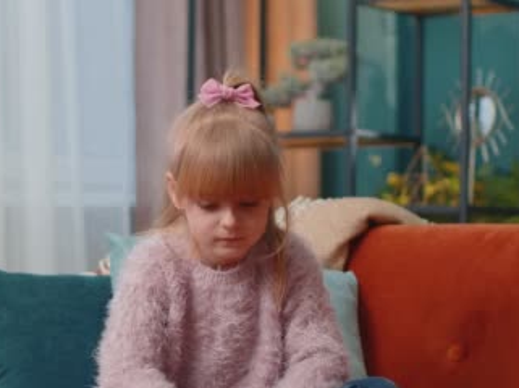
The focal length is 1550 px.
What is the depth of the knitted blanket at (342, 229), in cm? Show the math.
Opposite edges: (290, 221), (428, 223)
Physical size ≈ 23.9 cm
Size in the image = √((428 - 290)² + (223 - 221)²) = 138 px
Depth = focal length × physical size / size in the image = 1550 × 23.9 / 138 = 268.4 cm
